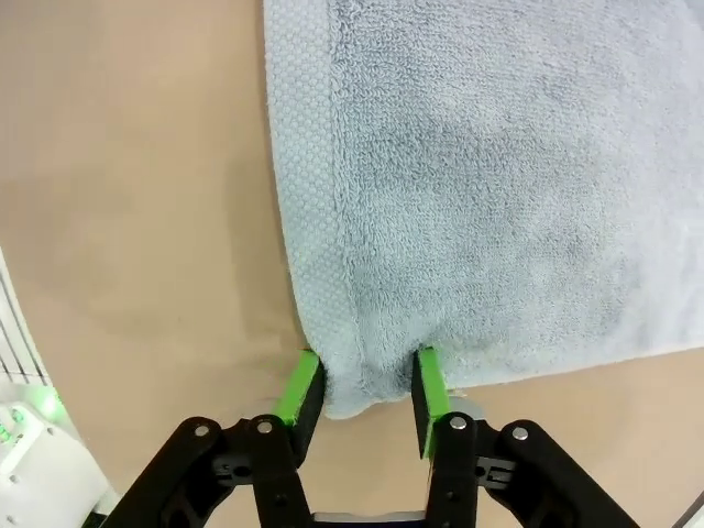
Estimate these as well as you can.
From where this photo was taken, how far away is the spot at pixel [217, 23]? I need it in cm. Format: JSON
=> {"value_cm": 9.9}
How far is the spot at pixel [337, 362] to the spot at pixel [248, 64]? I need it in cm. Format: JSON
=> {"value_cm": 10.9}
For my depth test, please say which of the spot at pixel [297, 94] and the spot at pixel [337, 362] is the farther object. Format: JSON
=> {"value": "spot at pixel [337, 362]"}
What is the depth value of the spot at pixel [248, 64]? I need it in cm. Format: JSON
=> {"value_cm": 10.6}
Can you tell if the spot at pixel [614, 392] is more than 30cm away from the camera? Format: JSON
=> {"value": false}
